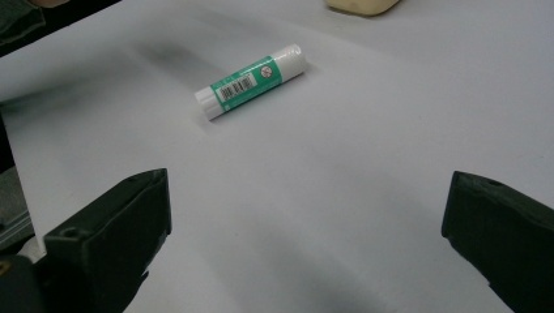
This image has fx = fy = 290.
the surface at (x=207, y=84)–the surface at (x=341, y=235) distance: 196 millimeters
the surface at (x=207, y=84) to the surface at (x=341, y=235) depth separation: 121 millimeters
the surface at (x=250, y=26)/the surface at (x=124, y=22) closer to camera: the surface at (x=250, y=26)
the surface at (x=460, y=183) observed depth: 80 millimeters
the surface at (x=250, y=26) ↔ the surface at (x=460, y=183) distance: 312 millimeters
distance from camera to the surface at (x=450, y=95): 201 millimeters
